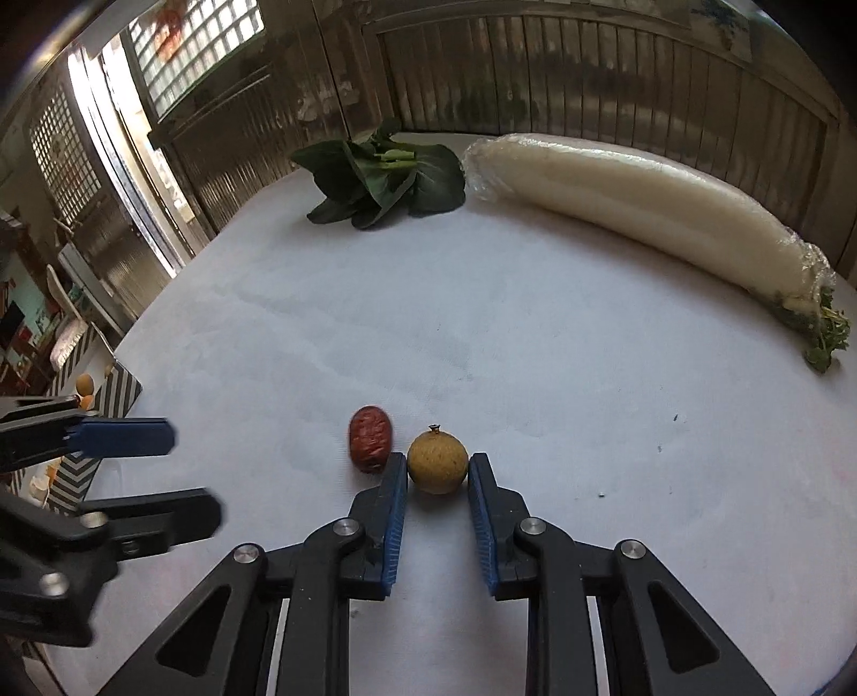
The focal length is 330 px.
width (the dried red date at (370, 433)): 2 cm
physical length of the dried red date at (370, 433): 3 cm
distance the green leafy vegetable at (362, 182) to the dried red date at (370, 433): 21 cm
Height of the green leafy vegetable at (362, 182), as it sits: 6 cm
